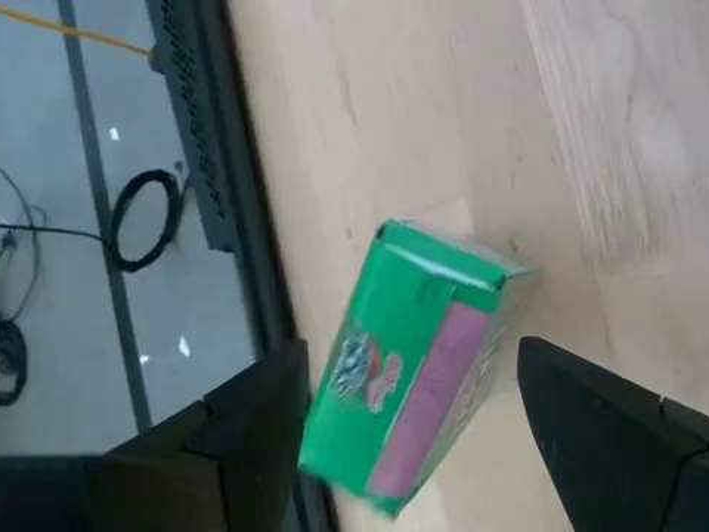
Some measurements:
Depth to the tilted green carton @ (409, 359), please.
around 11.1 centimetres

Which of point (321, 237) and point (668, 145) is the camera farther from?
point (321, 237)

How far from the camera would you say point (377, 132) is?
around 24.9 centimetres

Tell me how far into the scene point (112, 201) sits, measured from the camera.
around 149.5 centimetres

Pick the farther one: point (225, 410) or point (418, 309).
point (418, 309)

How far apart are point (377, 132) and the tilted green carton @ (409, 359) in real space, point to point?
around 16.5 centimetres

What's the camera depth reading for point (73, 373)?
around 160.6 centimetres

